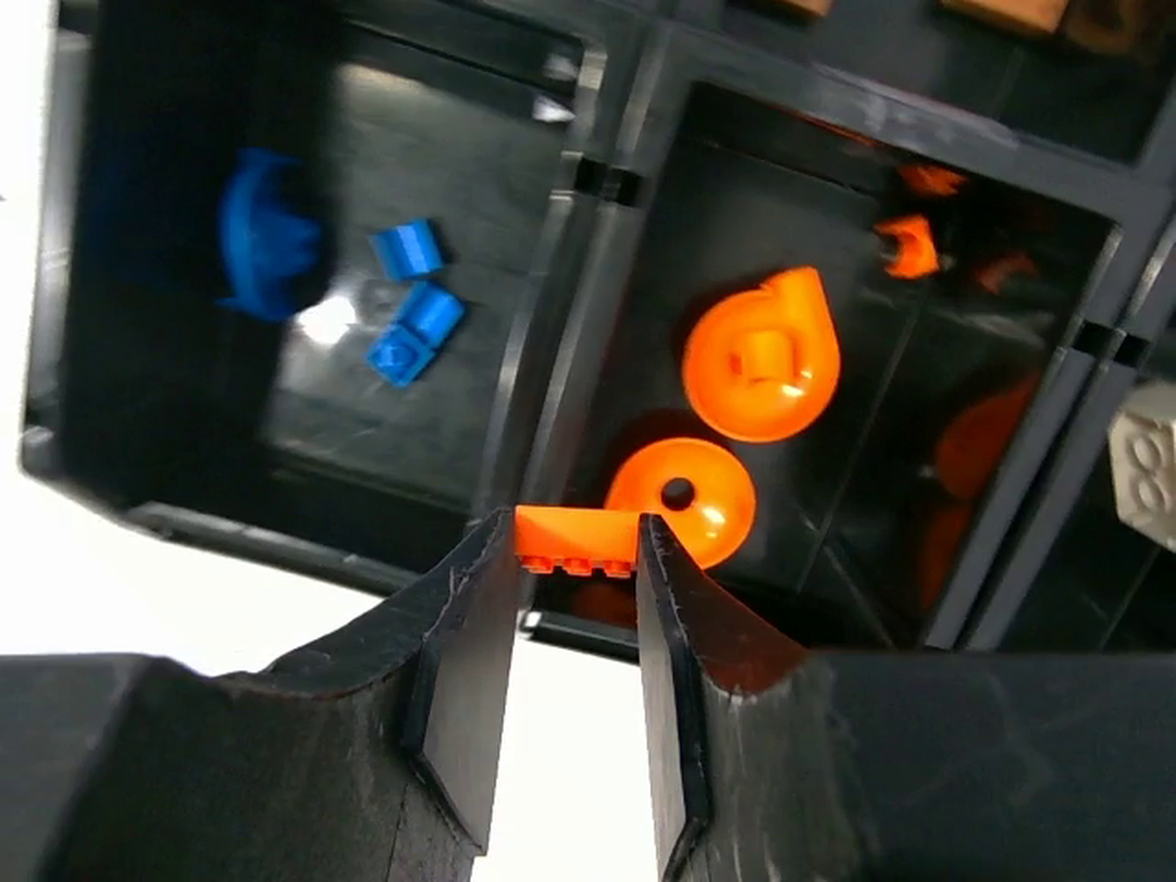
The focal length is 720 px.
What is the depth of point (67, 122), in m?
0.152
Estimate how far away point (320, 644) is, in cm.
8.1
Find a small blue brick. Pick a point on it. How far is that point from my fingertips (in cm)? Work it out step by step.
Where the fingertips would meet: pixel (576, 526), depth ≈ 14.9 cm
Small blue brick: pixel (407, 248), depth ≈ 22.7 cm
Forward = object depth − fingertip depth = 22.7 − 14.9 = 7.8 cm
Right of the fingertips ≈ -5.6 cm
Down from the fingertips ≈ -7.8 cm
Straight-line distance = √(forward² + right² + down²) = √(7.8² + (-5.6)² + (-7.8)²) = 12.4 cm
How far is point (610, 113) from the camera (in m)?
0.151
